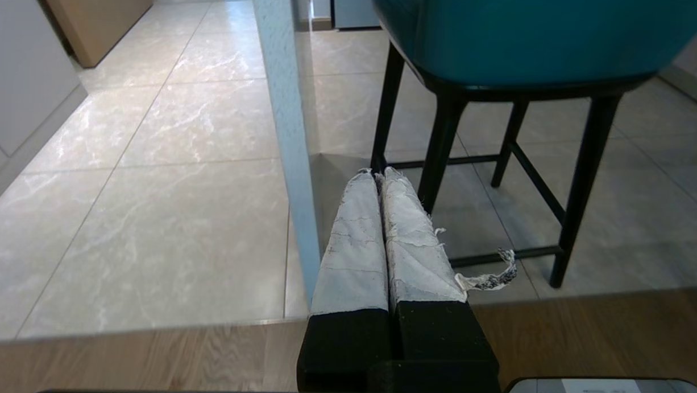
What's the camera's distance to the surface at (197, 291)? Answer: Around 34.9 inches.
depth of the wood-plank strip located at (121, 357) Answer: Around 30.4 inches.
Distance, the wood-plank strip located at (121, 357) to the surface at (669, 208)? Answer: Around 59.0 inches.
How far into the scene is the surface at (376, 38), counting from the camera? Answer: Around 78.9 inches.
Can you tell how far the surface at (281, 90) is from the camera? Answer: Around 18.4 inches.
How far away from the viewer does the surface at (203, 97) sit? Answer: Around 61.4 inches.
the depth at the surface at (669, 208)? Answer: Around 42.5 inches.
